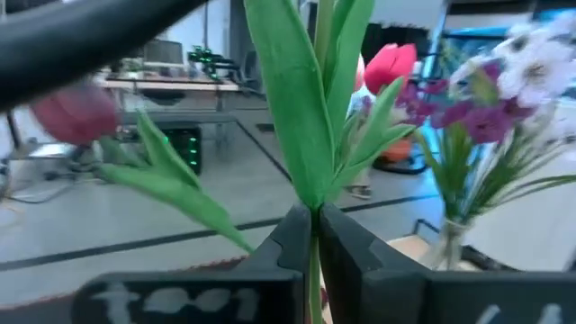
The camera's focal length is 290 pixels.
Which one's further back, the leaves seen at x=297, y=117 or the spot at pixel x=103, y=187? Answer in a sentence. Between the leaves seen at x=297, y=117 and the spot at pixel x=103, y=187, the greater distance from the camera belongs to the spot at pixel x=103, y=187.
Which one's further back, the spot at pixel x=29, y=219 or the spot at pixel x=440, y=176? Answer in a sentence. Between the spot at pixel x=29, y=219 and the spot at pixel x=440, y=176, the greater distance from the camera belongs to the spot at pixel x=29, y=219.
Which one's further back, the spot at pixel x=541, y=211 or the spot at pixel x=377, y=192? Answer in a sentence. Between the spot at pixel x=541, y=211 and the spot at pixel x=377, y=192, the greater distance from the camera belongs to the spot at pixel x=377, y=192.
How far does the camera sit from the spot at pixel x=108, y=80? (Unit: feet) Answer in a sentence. In this image, the depth of the spot at pixel x=108, y=80 is roughly 8.2 feet.
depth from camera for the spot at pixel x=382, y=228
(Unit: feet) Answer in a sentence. The spot at pixel x=382, y=228 is at a depth of 7.8 feet.
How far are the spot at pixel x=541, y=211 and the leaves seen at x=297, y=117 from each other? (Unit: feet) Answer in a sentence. The estimated distance from the leaves seen at x=297, y=117 to the spot at pixel x=541, y=211 is 1.6 feet.
